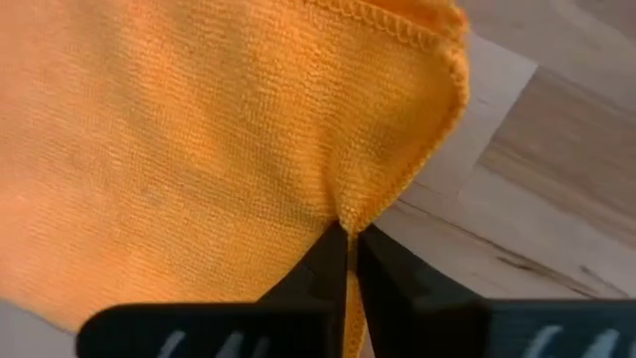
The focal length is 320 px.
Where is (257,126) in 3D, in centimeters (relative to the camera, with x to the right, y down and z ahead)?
(-2.0, -1.6, 9.9)

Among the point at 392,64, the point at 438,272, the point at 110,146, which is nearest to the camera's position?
the point at 438,272

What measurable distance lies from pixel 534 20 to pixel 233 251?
0.370 ft

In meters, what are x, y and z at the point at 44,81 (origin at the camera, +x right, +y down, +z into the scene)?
(-0.096, -0.034, 0.109)

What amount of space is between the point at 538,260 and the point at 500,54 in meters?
0.06

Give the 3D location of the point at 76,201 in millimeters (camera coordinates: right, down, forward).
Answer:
(-92, 8, 118)

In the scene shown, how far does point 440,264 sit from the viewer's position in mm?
103

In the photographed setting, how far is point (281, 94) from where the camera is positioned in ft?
0.32

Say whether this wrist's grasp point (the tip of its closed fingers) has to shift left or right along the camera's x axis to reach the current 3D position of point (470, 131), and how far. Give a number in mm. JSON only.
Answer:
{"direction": "right", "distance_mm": 32}

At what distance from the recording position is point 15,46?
108 mm

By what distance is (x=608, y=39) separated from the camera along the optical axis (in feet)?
0.27

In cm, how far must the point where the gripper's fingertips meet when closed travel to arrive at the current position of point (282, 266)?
2.7

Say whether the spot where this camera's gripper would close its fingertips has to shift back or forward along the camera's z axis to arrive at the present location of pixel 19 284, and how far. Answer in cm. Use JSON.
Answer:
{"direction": "forward", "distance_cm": 1.9}

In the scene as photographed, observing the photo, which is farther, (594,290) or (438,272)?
(594,290)

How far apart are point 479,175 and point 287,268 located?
6.8cm

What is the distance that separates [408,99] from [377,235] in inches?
1.56

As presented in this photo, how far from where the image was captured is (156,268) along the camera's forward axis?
0.12 metres

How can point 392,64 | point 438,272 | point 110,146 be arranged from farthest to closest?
point 110,146 → point 392,64 → point 438,272

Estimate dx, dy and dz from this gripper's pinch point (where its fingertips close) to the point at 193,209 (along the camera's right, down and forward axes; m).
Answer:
(-0.055, -0.009, 0.001)

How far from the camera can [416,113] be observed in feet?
0.30

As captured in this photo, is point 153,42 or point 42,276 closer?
point 153,42

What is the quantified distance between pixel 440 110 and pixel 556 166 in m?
0.04

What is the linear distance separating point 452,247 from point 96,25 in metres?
0.13

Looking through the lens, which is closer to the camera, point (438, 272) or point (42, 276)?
point (438, 272)

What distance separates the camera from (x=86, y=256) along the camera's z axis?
0.12m

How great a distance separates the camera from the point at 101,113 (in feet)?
0.35

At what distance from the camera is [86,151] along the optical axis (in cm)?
11.3
